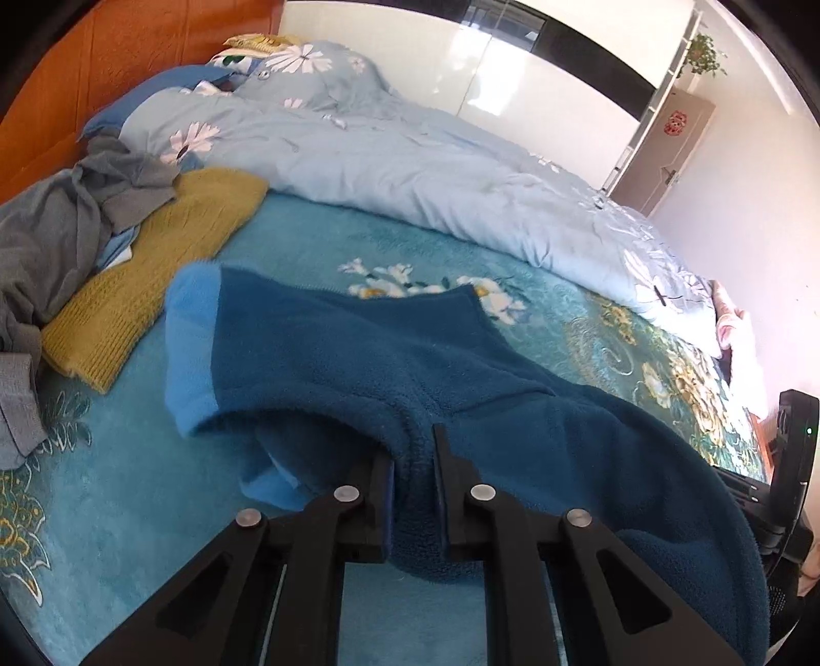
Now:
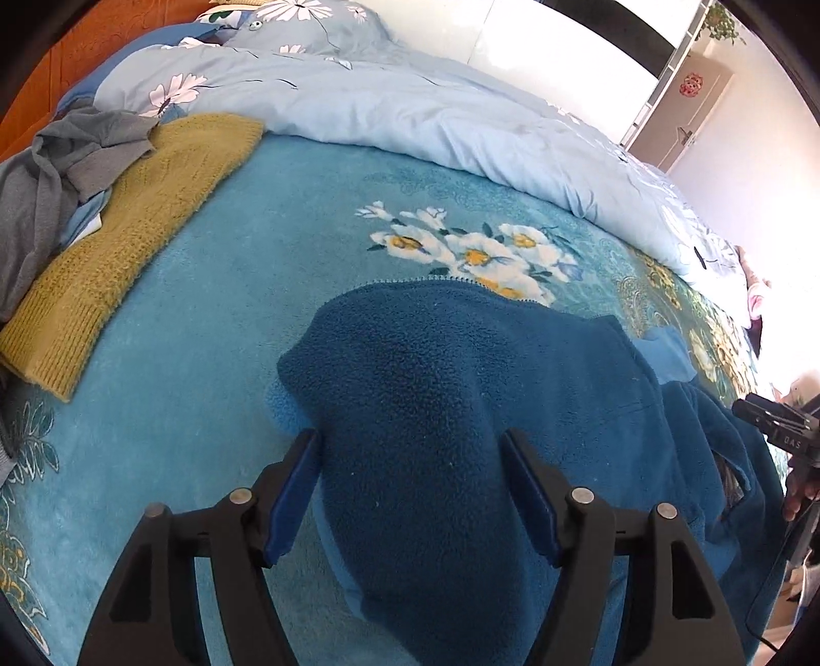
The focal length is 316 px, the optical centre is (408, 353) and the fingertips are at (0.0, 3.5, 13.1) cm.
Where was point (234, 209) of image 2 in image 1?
[244, 258]
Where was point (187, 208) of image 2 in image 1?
[206, 255]
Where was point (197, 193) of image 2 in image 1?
[214, 243]
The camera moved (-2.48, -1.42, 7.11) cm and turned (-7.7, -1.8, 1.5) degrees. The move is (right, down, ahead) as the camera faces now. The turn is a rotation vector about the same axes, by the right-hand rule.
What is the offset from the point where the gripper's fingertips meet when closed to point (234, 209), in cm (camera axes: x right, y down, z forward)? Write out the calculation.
Match in image 1: (244, 258)
Lens distortion: too large to triangulate
Estimated depth ≈ 23.1 cm
Right of the camera ≈ -15.6 cm
Down from the camera ≈ -13.0 cm
From the fingertips = (right, down, depth) − fingertips = (-15.6, -13.0, 23.1) − (0.0, 3.5, 13.1) = (-15.6, -16.5, 10.0) cm
Would the fingertips close on that exact spot? no
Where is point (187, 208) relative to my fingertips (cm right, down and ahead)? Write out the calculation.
Match in image 1: (206, 255)
Lens distortion: too large to triangulate
Estimated depth ≈ 20.1 cm
Right of the camera ≈ -19.1 cm
Down from the camera ≈ -12.5 cm
From the fingertips = (right, down, depth) − fingertips = (-19.1, -12.5, 20.1) − (0.0, 3.5, 13.1) = (-19.1, -16.0, 7.0) cm
Would the fingertips close on that exact spot? no
